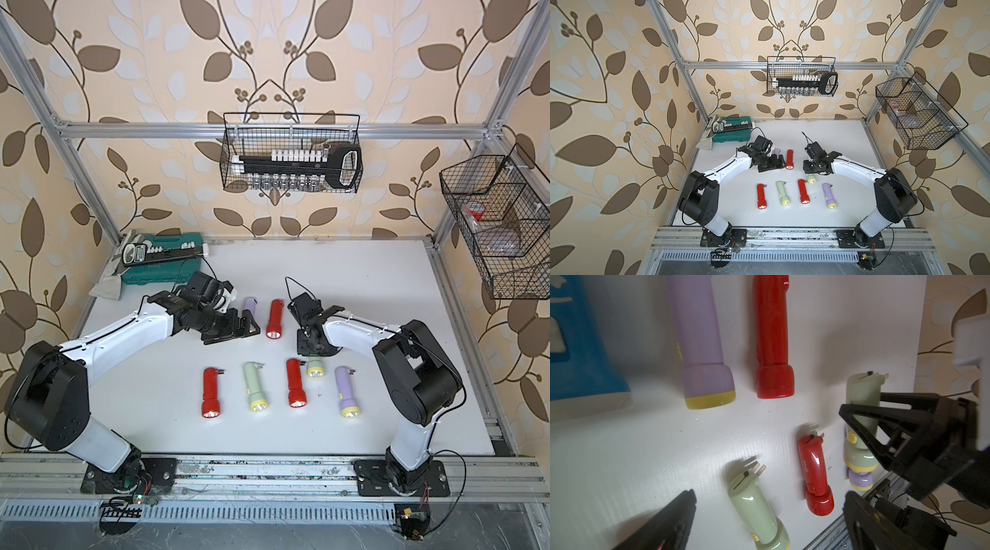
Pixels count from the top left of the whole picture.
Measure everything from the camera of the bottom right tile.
* **the green flashlight seen at (862, 389) distance to camera:** 19.2cm
* **left/right shift for the green flashlight seen at (862, 389):** right by 11.7cm
